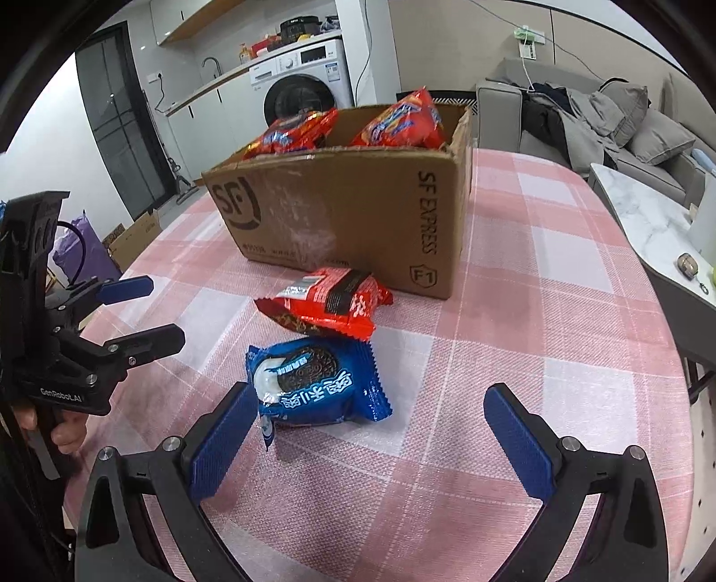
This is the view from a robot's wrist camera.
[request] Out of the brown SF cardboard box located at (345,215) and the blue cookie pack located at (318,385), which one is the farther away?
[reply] the brown SF cardboard box
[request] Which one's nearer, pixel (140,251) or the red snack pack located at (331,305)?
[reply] the red snack pack located at (331,305)
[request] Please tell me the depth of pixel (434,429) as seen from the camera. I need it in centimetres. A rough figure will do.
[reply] 15 cm
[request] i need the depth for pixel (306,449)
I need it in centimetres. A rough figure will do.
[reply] 15 cm
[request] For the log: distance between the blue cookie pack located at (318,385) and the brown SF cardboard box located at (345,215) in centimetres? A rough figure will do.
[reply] 11 cm
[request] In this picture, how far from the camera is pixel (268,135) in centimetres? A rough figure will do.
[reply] 18 cm
